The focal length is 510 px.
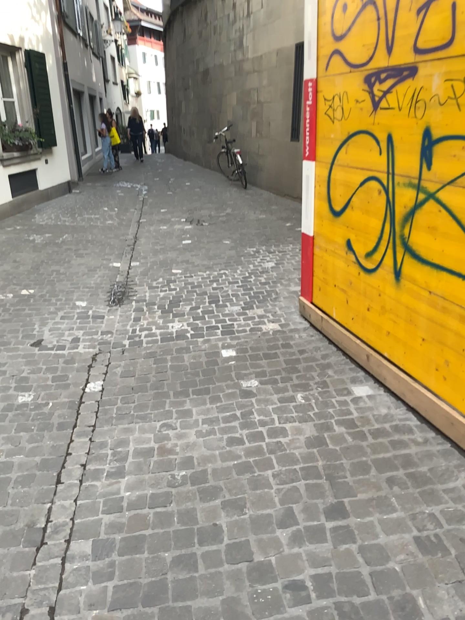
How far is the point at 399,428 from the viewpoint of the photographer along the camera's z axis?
2492 mm

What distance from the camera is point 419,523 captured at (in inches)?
76.3

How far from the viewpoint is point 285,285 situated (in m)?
4.57

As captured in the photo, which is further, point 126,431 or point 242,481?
point 126,431

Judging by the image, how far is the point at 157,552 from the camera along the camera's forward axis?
6.21ft

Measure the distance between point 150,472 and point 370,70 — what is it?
2251mm

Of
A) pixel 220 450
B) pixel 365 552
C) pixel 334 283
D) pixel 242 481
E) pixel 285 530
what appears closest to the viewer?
pixel 365 552

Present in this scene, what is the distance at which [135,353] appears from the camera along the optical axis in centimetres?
346

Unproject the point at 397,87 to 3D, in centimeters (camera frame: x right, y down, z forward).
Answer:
(78, -102, 243)

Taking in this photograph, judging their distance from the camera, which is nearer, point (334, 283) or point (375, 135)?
point (375, 135)

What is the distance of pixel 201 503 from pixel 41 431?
1016 mm

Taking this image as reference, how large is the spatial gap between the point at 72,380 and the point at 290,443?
144 cm

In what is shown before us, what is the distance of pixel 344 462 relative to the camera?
2291mm

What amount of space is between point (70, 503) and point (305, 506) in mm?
975

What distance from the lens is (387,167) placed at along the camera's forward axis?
2588 millimetres

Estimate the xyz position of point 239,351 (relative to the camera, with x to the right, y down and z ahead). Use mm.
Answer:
(55, 318, 3406)

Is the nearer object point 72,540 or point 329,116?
point 72,540

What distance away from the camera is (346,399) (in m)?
2.77

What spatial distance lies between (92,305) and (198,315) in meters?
0.96

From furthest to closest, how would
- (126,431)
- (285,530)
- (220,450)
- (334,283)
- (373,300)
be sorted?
(334,283) > (373,300) > (126,431) > (220,450) > (285,530)

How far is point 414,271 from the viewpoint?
98.6 inches

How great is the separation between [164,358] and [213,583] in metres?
1.77

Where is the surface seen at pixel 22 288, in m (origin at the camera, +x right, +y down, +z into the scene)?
(-1.91, -0.14, 4.66)
